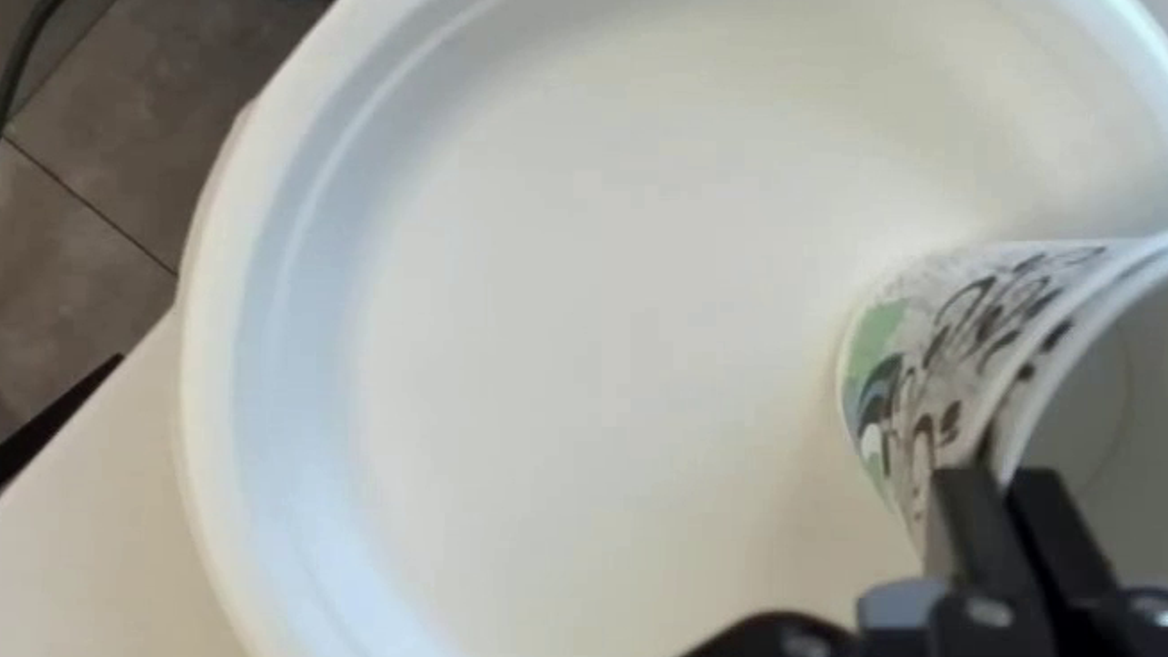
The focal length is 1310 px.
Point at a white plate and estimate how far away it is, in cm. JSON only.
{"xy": [740, 66], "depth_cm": 26.5}
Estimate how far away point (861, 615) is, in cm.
13.8
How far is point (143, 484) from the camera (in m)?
0.28
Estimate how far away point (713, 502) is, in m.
0.29
